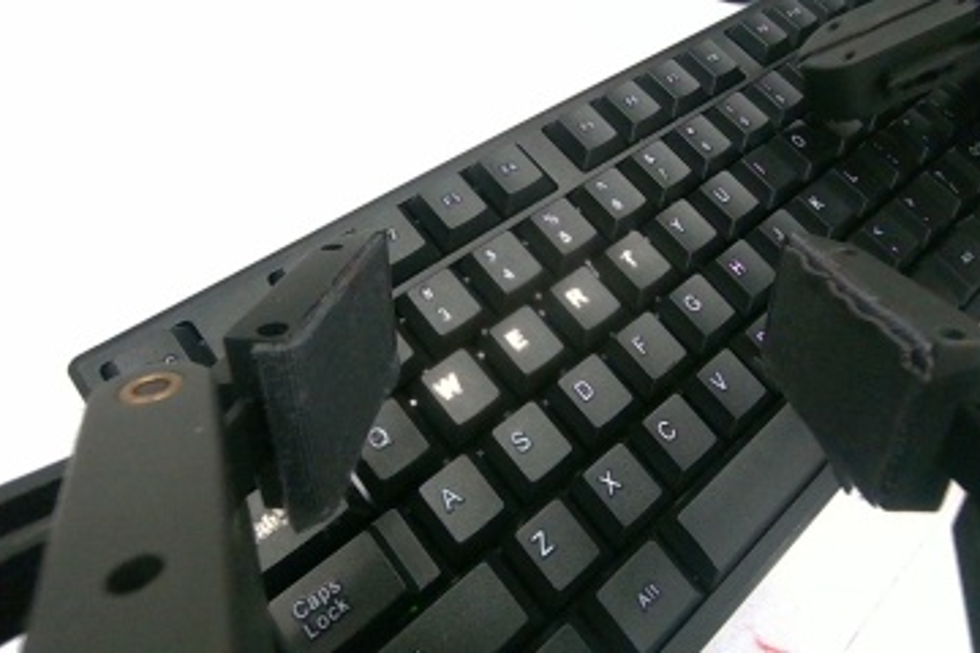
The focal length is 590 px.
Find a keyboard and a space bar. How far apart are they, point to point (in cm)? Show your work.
Keyboard: at (594, 480), depth ≈ 12.5 cm
Space bar: at (717, 529), depth ≈ 12.6 cm
Offset in the image plane ≈ 2.8 cm
Depth offset = 12.6 − 12.5 = 0.1 cm
Distance = √(offset in the image plane² + depth offset²) = √(2.8² + 0.1²) = 2.8 cm
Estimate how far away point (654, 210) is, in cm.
16.4
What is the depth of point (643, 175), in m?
0.165
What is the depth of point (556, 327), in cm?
14.3
